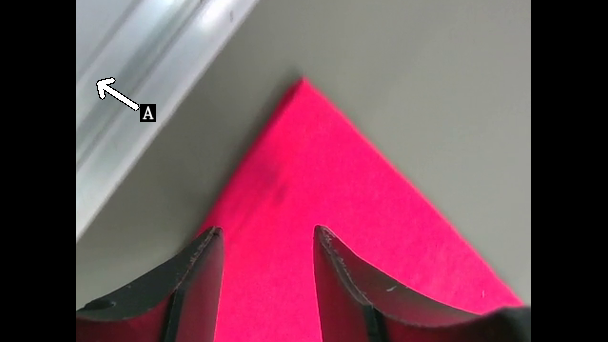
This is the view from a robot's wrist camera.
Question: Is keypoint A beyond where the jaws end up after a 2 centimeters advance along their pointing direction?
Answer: Yes.

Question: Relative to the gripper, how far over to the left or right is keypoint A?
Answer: Left: 6.3 centimeters.

